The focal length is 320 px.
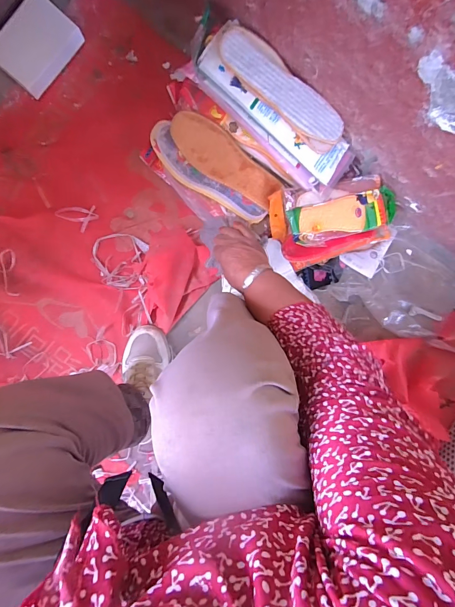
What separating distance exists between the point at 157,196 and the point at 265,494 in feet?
1.959

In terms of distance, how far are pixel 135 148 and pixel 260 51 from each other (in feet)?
0.980

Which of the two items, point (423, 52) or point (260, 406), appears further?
point (423, 52)

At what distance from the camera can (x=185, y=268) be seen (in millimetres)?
655

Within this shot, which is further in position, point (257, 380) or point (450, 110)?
point (450, 110)

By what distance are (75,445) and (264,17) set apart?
0.632 meters

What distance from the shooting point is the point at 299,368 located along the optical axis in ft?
1.144

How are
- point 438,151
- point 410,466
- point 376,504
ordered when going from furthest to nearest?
point 438,151
point 410,466
point 376,504

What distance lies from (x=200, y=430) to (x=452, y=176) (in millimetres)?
564

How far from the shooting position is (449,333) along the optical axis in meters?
0.720

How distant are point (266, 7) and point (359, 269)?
0.471 meters

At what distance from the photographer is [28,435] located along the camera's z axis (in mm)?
306

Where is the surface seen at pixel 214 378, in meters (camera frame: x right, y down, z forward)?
(-0.009, 0.055, 0.235)

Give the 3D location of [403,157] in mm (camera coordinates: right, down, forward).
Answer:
(295, -245, 552)

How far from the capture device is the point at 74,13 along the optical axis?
0.642 m

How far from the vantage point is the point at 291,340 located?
1.220ft

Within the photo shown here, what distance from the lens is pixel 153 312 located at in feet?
2.219

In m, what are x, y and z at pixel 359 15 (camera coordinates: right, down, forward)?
(0.157, -0.343, 0.392)

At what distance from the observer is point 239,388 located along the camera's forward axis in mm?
229

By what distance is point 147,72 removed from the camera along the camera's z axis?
658 mm

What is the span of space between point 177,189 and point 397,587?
0.638 metres

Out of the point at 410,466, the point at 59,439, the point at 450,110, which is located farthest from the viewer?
the point at 450,110

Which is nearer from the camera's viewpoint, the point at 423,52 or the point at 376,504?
the point at 376,504
